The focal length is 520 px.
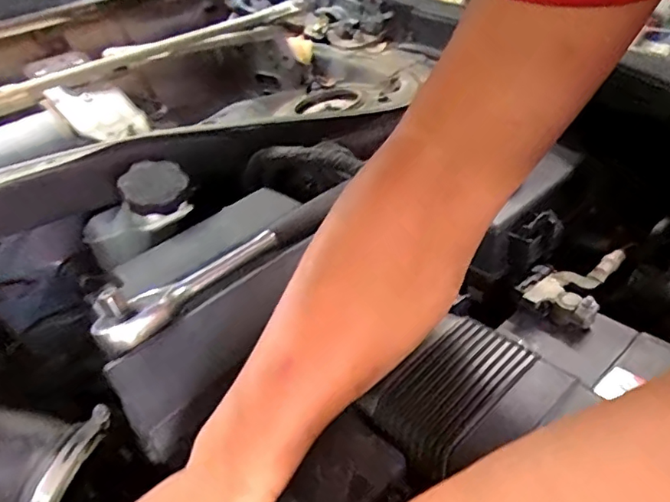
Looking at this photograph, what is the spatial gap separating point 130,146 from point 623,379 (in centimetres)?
48.0

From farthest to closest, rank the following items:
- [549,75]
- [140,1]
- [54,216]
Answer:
[140,1] → [54,216] → [549,75]

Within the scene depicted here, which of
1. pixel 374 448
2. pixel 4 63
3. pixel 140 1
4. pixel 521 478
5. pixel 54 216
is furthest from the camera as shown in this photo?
pixel 140 1

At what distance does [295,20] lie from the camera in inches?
28.06

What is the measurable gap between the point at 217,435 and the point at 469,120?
0.227m

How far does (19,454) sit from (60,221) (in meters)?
0.259

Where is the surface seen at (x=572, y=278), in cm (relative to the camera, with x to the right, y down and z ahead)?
(21.8, 2.5, 48.2)

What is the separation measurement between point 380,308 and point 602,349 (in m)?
0.243

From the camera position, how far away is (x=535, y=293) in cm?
45.4

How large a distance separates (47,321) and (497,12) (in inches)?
24.66

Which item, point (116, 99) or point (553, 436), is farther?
point (116, 99)

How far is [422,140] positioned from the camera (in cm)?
30.4

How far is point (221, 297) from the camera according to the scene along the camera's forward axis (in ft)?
1.228

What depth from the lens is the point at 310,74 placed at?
74.5cm

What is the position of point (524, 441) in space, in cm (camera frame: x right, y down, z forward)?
(7.4, 7.5, 20.6)

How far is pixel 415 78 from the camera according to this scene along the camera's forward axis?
67.1cm

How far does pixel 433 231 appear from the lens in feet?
0.980

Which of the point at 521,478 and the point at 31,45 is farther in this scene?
the point at 31,45

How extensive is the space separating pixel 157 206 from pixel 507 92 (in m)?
0.311

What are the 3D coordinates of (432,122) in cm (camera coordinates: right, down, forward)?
(5.6, -7.4, 30.3)

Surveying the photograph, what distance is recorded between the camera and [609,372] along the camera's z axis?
1.364 feet

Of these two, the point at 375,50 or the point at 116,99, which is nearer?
the point at 116,99

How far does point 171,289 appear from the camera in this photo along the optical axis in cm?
37.4
